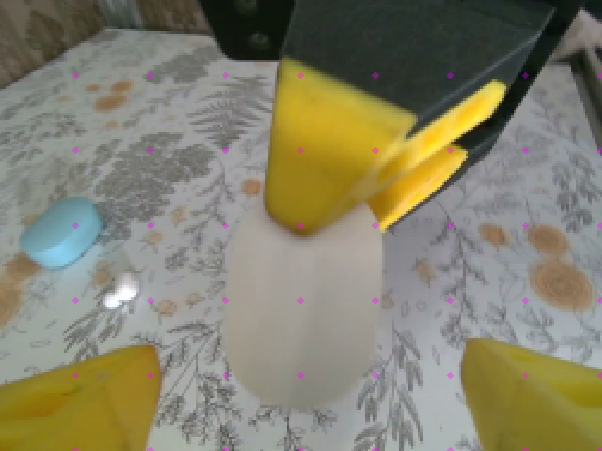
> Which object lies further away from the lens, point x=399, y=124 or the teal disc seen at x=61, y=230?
teal disc seen at x=61, y=230
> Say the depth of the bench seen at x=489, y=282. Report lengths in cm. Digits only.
25.2
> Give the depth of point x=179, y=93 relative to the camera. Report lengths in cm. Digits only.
45.3
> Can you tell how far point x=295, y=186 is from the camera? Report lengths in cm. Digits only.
8.8
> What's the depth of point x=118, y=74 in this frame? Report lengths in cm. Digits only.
49.8
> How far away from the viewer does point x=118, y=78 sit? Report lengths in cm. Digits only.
48.9
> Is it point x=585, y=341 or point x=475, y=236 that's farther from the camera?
point x=475, y=236
